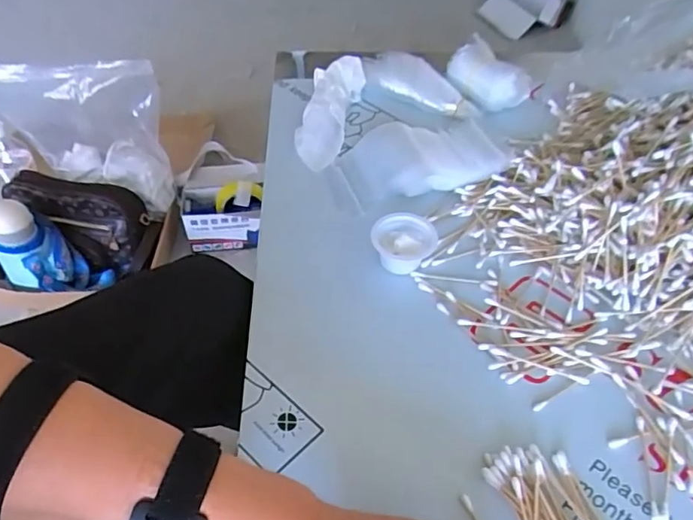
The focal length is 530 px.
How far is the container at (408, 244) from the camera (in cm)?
45.4
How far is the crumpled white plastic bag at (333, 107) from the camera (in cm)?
55.6
